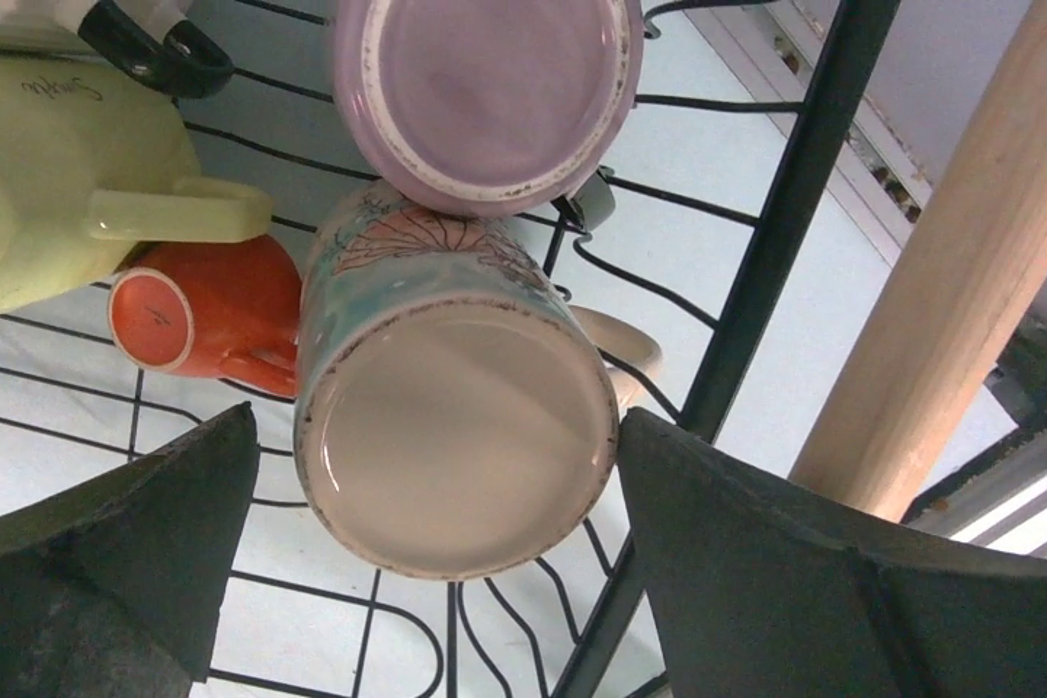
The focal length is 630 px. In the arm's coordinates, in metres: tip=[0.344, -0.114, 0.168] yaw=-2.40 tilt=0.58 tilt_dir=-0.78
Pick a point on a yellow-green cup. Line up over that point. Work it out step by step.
Yellow-green cup: at (12, 160)
Going straight down, the gripper lands at: (436, 420)
Error right in the image ≈ -0.117 m
Error up in the image ≈ 0.059 m
Image right, in the arm's axes = (cos(yaw), sin(yaw)) = (cos(-2.40), sin(-2.40)) = (-0.737, -0.675)
Image up, in the arm's axes = (-sin(yaw), cos(yaw)) = (0.675, -0.737)
Move = error right * image right + error up * image up = -0.117 * (-0.737, -0.675) + 0.059 * (0.675, -0.737) = (0.126, 0.035) m
Goal = tip + move = (0.344, -0.114) + (0.126, 0.035) = (0.470, -0.079) m
Distance to move = sqrt(0.126^2 + 0.035^2) = 0.131 m
Lined up to begin with (within 0.02 m)? 0.131 >= 0.02, so no
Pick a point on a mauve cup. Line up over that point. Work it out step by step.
Mauve cup: at (486, 83)
Going straight down, the gripper lands at: (436, 420)
Error right in the image ≈ 0.011 m
Error up in the image ≈ 0.078 m
Image right, in the arm's axes = (cos(yaw), sin(yaw)) = (cos(-2.40), sin(-2.40)) = (-0.737, -0.675)
Image up, in the arm's axes = (-sin(yaw), cos(yaw)) = (0.675, -0.737)
Move = error right * image right + error up * image up = 0.011 * (-0.737, -0.675) + 0.078 * (0.675, -0.737) = (0.045, -0.065) m
Goal = tip + move = (0.344, -0.114) + (0.045, -0.065) = (0.389, -0.179) m
Distance to move = sqrt(0.045^2 + (-0.065)^2) = 0.079 m
Lined up to begin with (within 0.02 m)? 0.079 >= 0.02, so no
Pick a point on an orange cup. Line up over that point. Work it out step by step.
Orange cup: at (204, 301)
Going straight down, the gripper lands at: (436, 420)
Error right in the image ≈ -0.085 m
Error up in the image ≈ 0.010 m
Image right, in the arm's axes = (cos(yaw), sin(yaw)) = (cos(-2.40), sin(-2.40)) = (-0.737, -0.675)
Image up, in the arm's axes = (-sin(yaw), cos(yaw)) = (0.675, -0.737)
Move = error right * image right + error up * image up = -0.085 * (-0.737, -0.675) + 0.010 * (0.675, -0.737) = (0.069, 0.050) m
Goal = tip + move = (0.344, -0.114) + (0.069, 0.050) = (0.413, -0.064) m
Distance to move = sqrt(0.069^2 + 0.050^2) = 0.085 m
Lined up to begin with (within 0.02 m)? 0.085 >= 0.02, so no
